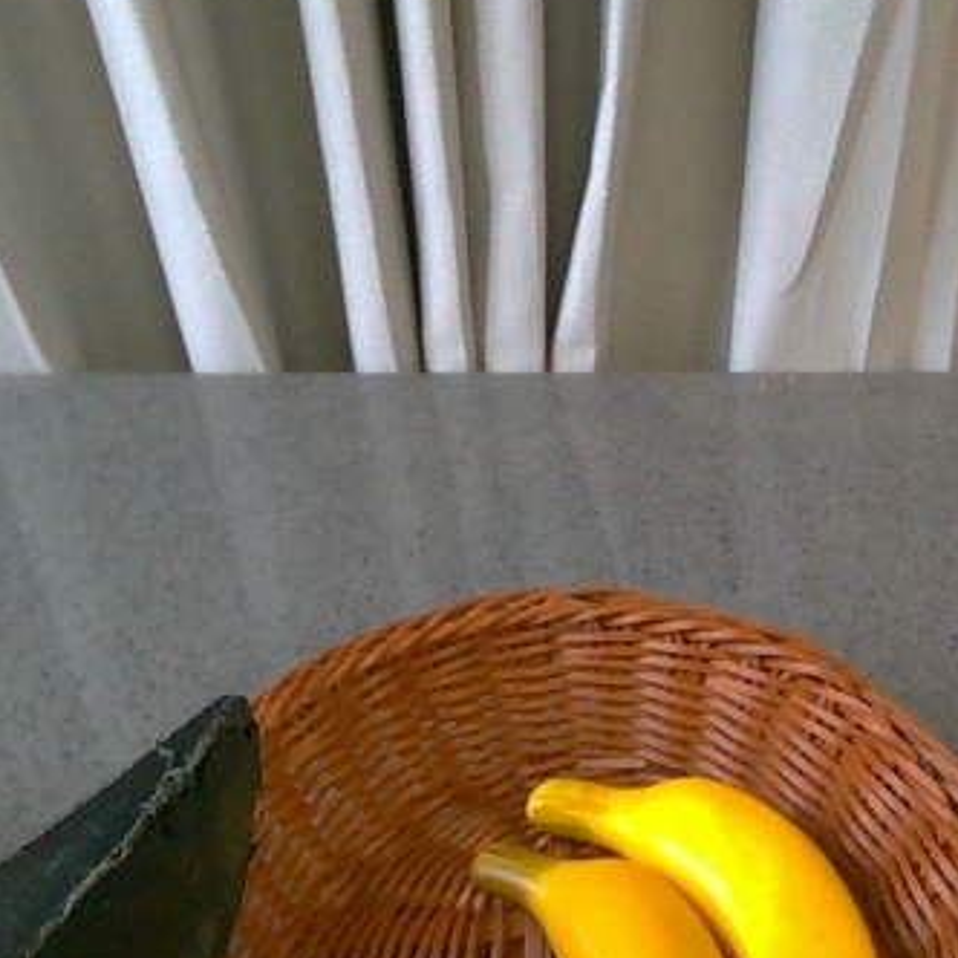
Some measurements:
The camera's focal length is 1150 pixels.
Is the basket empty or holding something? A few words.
holding something

Tell me whether the jaws would still fall short of the wicker basket located at column 670, row 653 once pushed 100 mm along their axis.
yes

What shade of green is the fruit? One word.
Yellow

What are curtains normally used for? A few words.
covering windows

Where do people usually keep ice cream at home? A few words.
in the freezer

